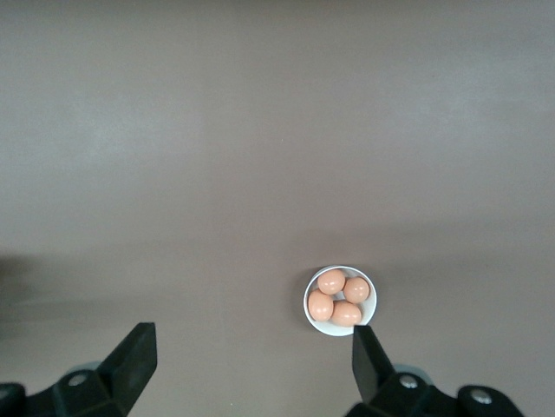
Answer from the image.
10 centimetres: is the brown egg at pixel x=332, y=280 wider than that?
[1] Yes [2] No
[2] No
Range to the brown egg at pixel x=332, y=280?
[1] 53.8 centimetres [2] 35.8 centimetres [3] 80.8 centimetres
[1] 53.8 centimetres
Work out how far the brown egg at pixel x=332, y=280 is from the bowl at pixel x=367, y=307.
[1] 8.1 centimetres [2] 15.7 centimetres [3] 58.5 centimetres [4] 30.3 centimetres
[1] 8.1 centimetres
